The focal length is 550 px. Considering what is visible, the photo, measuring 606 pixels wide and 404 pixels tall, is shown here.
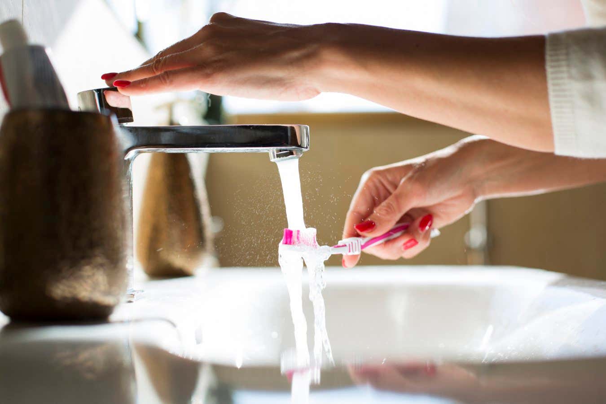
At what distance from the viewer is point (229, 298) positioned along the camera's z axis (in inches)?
21.8

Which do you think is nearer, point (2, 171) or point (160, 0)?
point (2, 171)

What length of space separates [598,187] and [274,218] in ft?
2.17

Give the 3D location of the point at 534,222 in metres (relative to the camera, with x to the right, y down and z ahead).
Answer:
(0.45, 0.04, 1.05)

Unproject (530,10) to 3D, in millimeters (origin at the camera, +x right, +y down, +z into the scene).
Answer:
(357, -300, 855)

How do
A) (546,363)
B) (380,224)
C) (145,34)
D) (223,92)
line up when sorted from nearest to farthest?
1. (546,363)
2. (223,92)
3. (380,224)
4. (145,34)

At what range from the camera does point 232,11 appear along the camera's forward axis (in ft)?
2.50

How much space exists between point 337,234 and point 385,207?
56mm

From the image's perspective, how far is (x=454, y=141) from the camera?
1.03 m

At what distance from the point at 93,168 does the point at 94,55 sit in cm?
22

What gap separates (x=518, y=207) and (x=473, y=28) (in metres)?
0.37

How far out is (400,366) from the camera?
0.25 m

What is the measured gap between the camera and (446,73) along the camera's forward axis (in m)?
0.34

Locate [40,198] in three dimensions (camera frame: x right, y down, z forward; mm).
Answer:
(-163, -2, 340)

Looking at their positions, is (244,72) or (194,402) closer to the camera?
(194,402)

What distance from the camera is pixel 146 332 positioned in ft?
1.10

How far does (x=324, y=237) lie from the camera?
512mm

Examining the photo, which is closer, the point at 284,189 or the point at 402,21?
the point at 284,189

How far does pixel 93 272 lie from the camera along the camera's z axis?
35cm

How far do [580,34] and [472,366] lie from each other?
194 millimetres

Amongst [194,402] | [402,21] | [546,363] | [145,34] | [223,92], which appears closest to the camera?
[194,402]

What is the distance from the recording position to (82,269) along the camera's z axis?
349 millimetres

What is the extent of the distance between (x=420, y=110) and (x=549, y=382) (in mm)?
212
